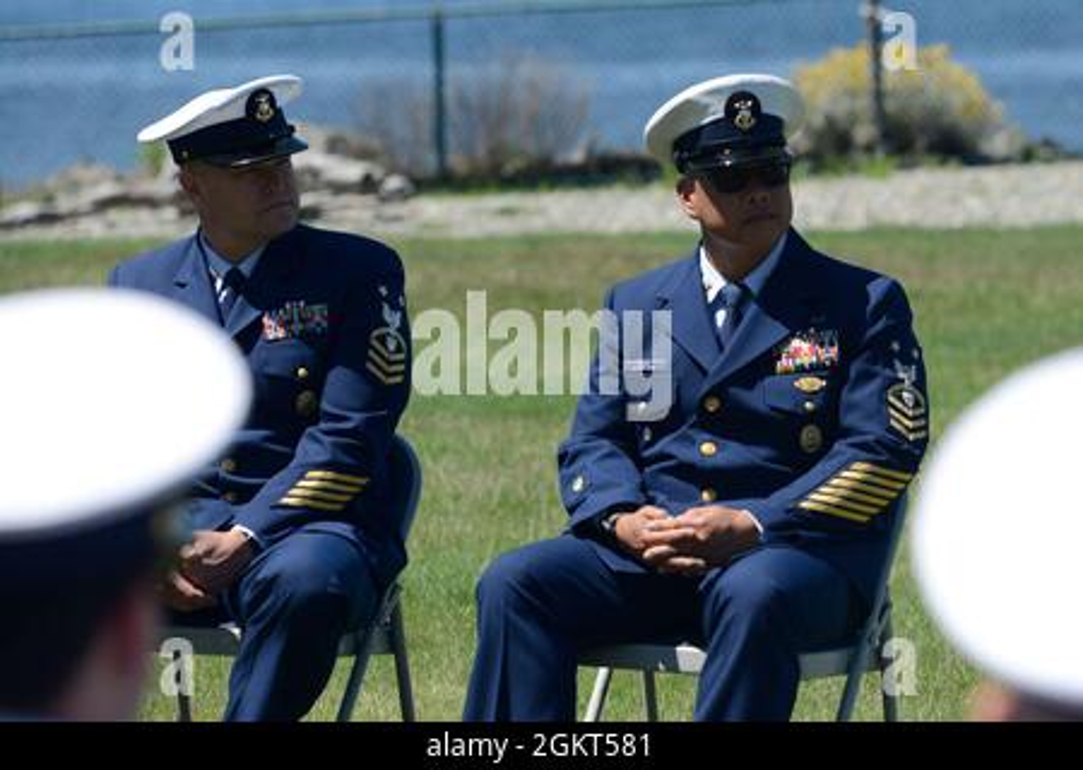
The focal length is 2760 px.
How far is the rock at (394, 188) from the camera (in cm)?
2043.0
